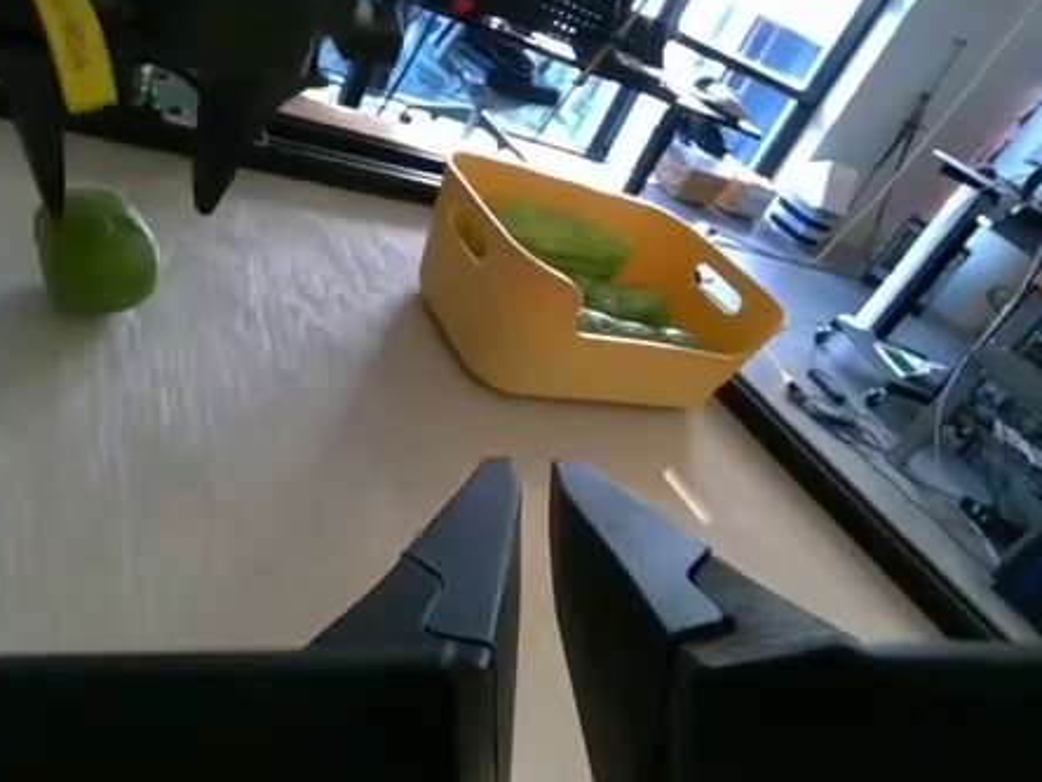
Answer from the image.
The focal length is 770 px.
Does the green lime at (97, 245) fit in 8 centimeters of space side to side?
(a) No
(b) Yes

(b) Yes

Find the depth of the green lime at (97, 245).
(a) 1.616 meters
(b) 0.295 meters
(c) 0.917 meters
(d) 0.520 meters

(b) 0.295 meters

